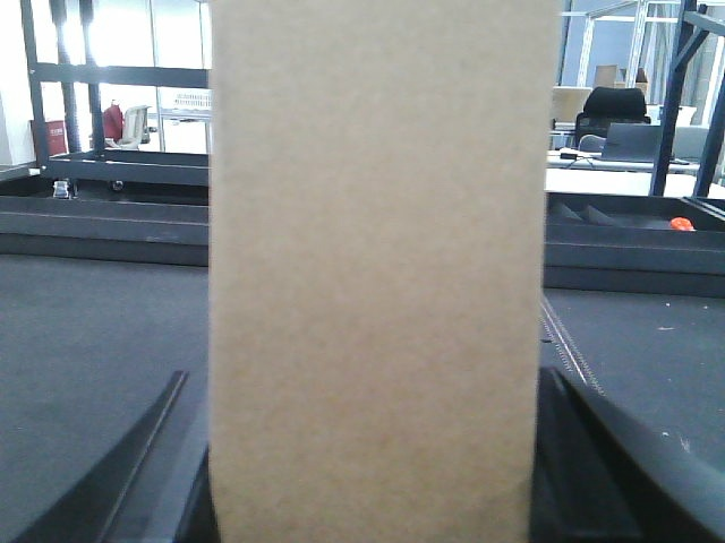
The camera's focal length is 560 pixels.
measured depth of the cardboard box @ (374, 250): 8.5cm
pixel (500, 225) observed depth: 8.5cm
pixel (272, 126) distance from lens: 8.4cm
